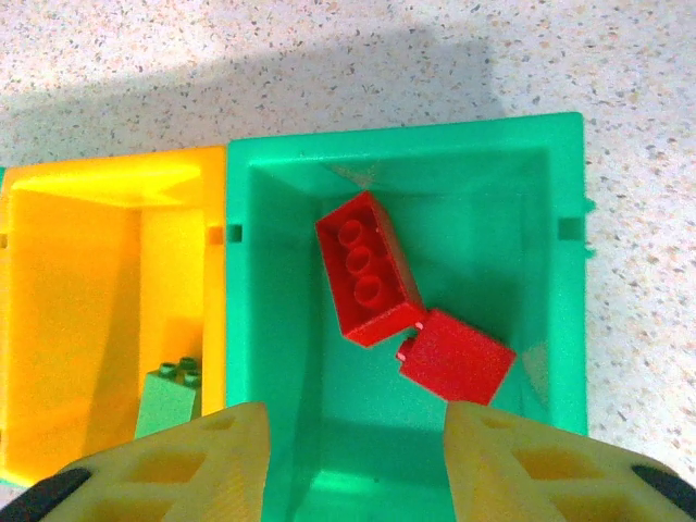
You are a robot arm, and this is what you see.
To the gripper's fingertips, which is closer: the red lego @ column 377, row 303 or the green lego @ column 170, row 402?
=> The red lego.
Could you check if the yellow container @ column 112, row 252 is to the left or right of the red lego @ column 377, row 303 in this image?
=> Left.
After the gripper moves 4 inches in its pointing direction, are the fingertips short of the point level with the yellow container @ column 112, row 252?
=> Yes.
